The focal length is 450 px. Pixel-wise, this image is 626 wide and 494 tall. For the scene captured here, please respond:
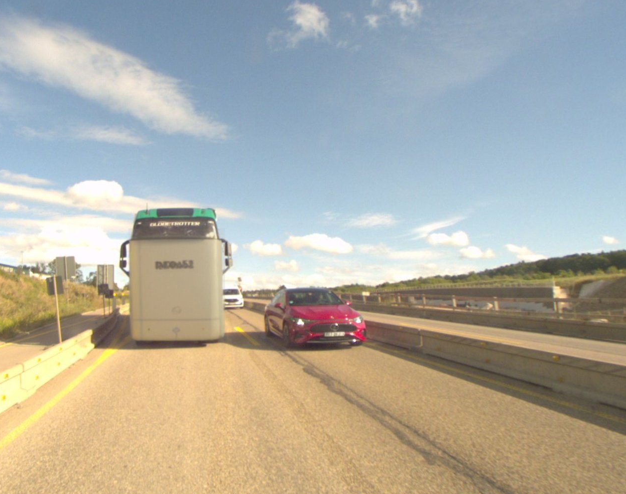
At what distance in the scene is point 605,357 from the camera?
470 inches

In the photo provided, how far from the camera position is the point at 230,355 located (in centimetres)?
1063

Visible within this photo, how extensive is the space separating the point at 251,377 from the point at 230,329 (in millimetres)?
9098

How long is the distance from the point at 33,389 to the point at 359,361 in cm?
644

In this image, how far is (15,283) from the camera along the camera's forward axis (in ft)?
93.7

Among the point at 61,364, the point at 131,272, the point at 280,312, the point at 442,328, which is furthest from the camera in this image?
the point at 442,328

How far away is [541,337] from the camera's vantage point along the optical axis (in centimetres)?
1666

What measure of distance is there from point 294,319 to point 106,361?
474 centimetres

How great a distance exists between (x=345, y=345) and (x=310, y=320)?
4.88 ft

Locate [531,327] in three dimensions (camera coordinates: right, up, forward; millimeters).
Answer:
(7231, -2935, 18640)

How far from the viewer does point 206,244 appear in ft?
40.5

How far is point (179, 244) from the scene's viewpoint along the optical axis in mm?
12342

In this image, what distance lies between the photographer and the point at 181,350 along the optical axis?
437 inches

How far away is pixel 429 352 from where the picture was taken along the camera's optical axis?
1017 cm

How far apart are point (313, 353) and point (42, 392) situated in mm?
6314

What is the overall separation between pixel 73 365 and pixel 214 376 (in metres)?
3.15

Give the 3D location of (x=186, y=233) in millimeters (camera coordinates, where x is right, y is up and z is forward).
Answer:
(-3447, 395, 11744)

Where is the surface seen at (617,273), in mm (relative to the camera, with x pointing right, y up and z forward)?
(48685, -5281, 94509)

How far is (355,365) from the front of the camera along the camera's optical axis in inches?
369

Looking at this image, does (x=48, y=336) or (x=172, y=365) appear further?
(x=48, y=336)

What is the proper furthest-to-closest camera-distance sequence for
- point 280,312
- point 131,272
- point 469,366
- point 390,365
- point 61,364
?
point 280,312, point 131,272, point 390,365, point 469,366, point 61,364

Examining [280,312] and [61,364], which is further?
[280,312]

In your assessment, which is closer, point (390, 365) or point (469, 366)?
point (469, 366)
